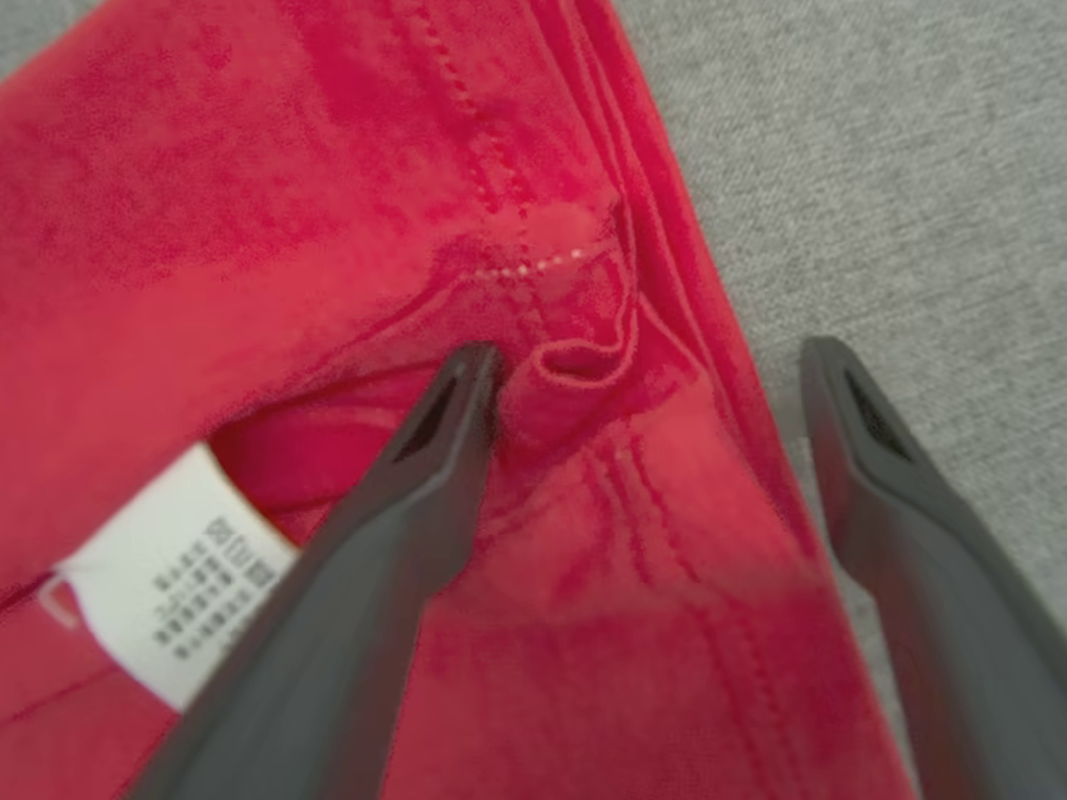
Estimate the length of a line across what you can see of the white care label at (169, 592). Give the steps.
Actual size: about 2.5 cm
Opposite edges: (107, 650), (257, 513)
Size in pixels = sqrt((257 - 107)^2 + (650 - 513)^2) = 203 px
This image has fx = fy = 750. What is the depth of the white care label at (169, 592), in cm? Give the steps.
Depth = focal length * actual size / size in pixels = 750 * 2.5 / 203 = 9.2 cm
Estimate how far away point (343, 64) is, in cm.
10.1
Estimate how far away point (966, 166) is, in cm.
11.0
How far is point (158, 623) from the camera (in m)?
0.09
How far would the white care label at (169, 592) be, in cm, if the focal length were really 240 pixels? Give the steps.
Depth = focal length * actual size / size in pixels = 240 * 2.5 / 203 = 3.0 cm
